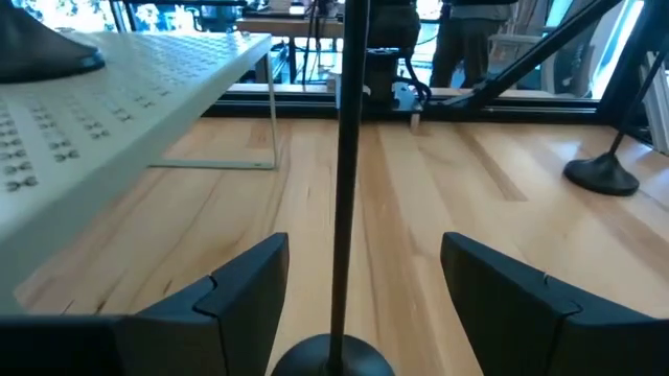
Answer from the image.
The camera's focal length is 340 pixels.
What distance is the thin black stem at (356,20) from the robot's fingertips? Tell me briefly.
roughly 2.6 in

